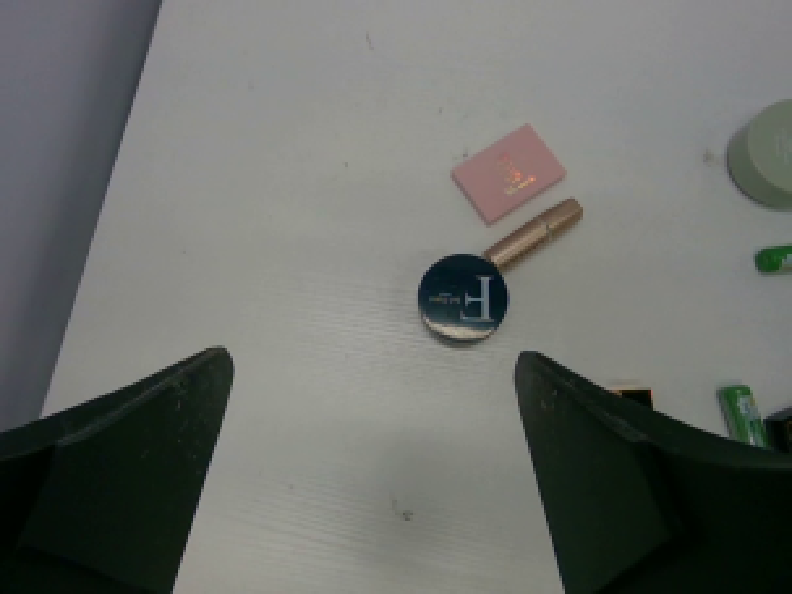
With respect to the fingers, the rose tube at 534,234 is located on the right.
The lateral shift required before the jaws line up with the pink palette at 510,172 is 0.096 m right.
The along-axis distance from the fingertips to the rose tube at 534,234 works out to 0.181 m.
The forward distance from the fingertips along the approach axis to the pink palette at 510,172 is 0.233 m.
